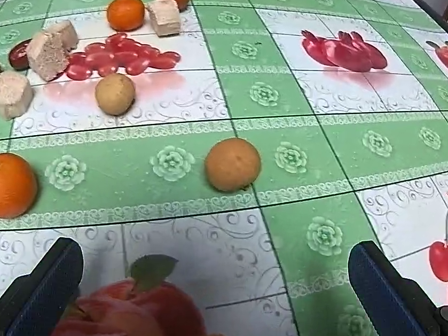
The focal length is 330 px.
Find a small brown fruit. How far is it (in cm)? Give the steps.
Position in the image: (232, 164)
Opposite edges: (206, 173), (259, 155)
Size in the image = sqrt((259 - 206)^2 + (173 - 155)^2) = 56 px
Physical size: about 2.7 cm
Distance from the camera = focal length * physical size / size in the image = 330 * 2.7 / 56 = 15.9 cm
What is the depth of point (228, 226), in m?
0.156
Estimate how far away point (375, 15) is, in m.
0.339
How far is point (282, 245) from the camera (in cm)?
15.3
